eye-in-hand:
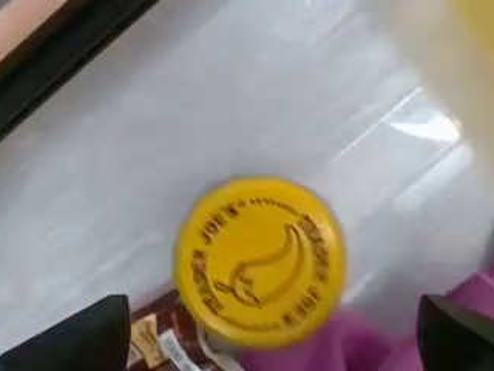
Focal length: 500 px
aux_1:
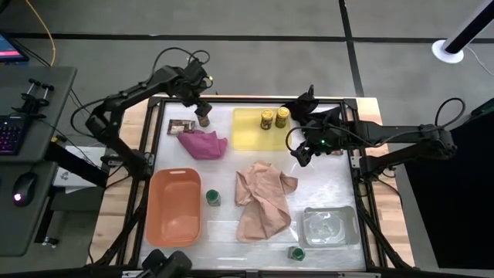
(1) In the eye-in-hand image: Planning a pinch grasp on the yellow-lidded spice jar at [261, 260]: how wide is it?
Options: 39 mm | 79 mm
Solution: 79 mm
